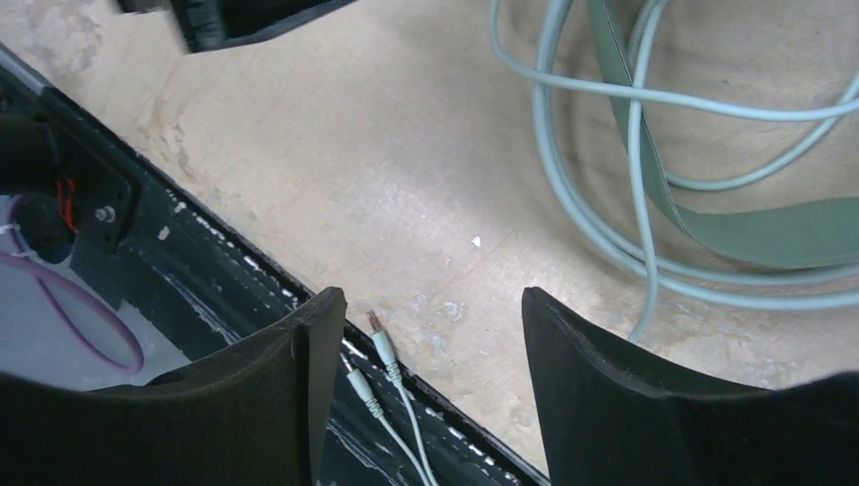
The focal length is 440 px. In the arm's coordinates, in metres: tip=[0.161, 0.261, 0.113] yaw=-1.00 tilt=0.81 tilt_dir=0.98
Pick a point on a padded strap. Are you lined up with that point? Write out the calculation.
Padded strap: pixel (800, 235)
Spot straight below the gripper: (507, 248)
Gap right in the picture ≈ 0.125 m
Gap up in the picture ≈ 0.016 m
Picture right, in the arm's axes = (cos(yaw), sin(yaw)) = (cos(-1.00), sin(-1.00)) = (0.540, -0.841)
Picture up, in the arm's axes = (-sin(yaw), cos(yaw)) = (0.841, 0.540)
Move = gap right · picture right + gap up · picture up = 0.125 · (0.540, -0.841) + 0.016 · (0.841, 0.540) = (0.081, -0.096) m
New position = tip + move = (0.161, 0.261) + (0.081, -0.096) = (0.242, 0.165) m
Distance to move = √(0.081² + (-0.096)²) = 0.126 m
Lined up (within 0.02 m)? 0.126 ≥ 0.02, so no
